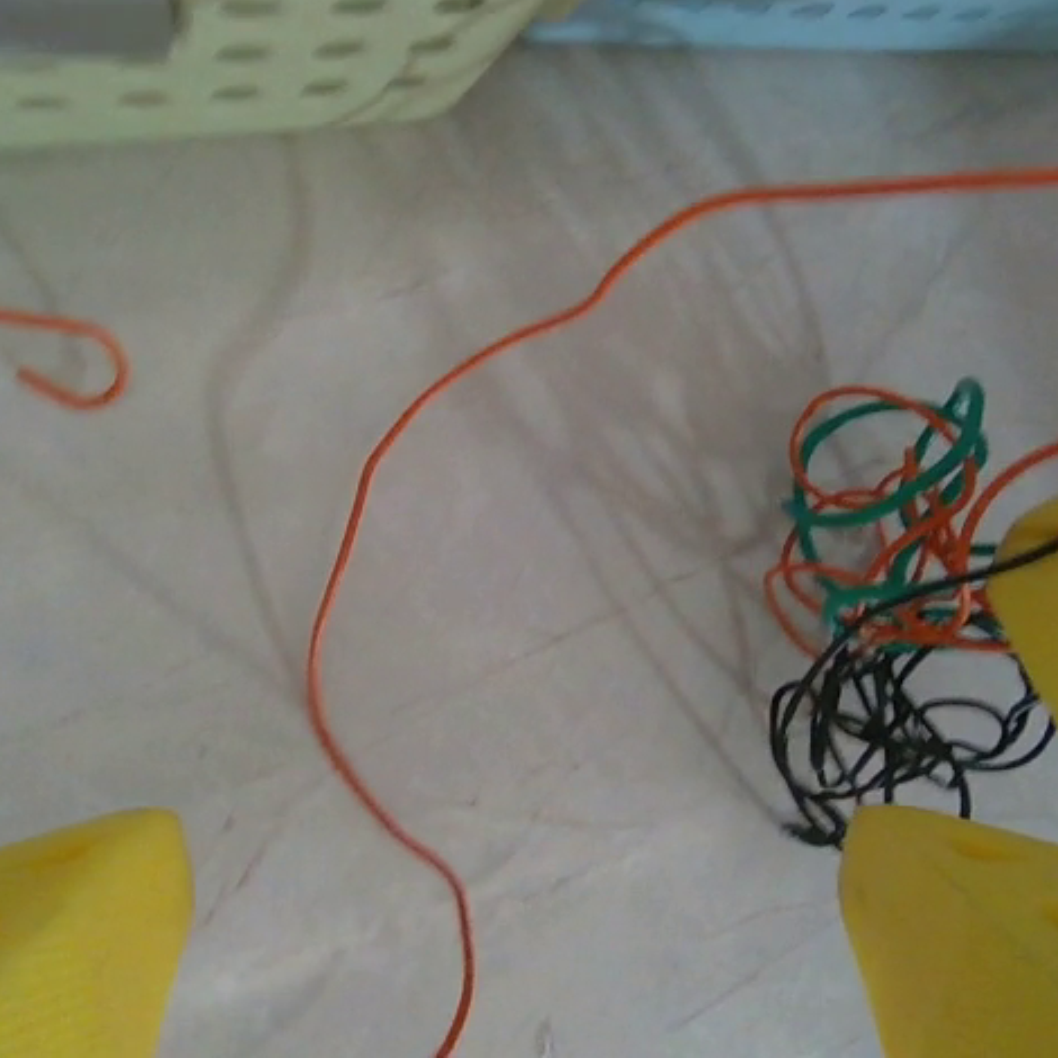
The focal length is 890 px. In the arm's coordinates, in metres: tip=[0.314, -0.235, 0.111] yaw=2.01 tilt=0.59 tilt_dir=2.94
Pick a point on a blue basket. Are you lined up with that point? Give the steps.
Blue basket: pixel (741, 12)
Going straight down, the gripper lands at: (344, 699)
Offset right in the picture ≈ 0.074 m
Offset up in the picture ≈ 0.137 m
Picture right, in the arm's axes = (cos(yaw), sin(yaw)) = (cos(2.01), sin(2.01)) = (-0.425, 0.905)
Picture up, in the arm's axes = (-sin(yaw), cos(yaw)) = (-0.905, -0.425)
Move = offset right * picture right + offset up * picture up = 0.074 * (-0.425, 0.905) + 0.137 * (-0.905, -0.425) = (-0.155, 0.009) m
Target = tip + move = (0.314, -0.235) + (-0.155, 0.009) = (0.159, -0.226) m
Distance to move = sqrt((-0.155)^2 + 0.009^2) = 0.155 m
Lined up (within 0.02 m)? 0.155 >= 0.02, so no
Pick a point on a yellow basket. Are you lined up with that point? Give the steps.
Yellow basket: pixel (278, 55)
Going straight down, the gripper lands at: (344, 699)
Offset right in the picture ≈ -0.018 m
Offset up in the picture ≈ 0.105 m
Picture right, in the arm's axes = (cos(yaw), sin(yaw)) = (cos(2.01), sin(2.01)) = (-0.425, 0.905)
Picture up, in the arm's axes = (-sin(yaw), cos(yaw)) = (-0.905, -0.425)
Move = offset right * picture right + offset up * picture up = -0.018 * (-0.425, 0.905) + 0.105 * (-0.905, -0.425) = (-0.087, -0.061) m
Target = tip + move = (0.314, -0.235) + (-0.087, -0.061) = (0.227, -0.296) m
Distance to move = sqrt((-0.087)^2 + (-0.061)^2) = 0.106 m
Lined up (within 0.02 m)? 0.106 >= 0.02, so no
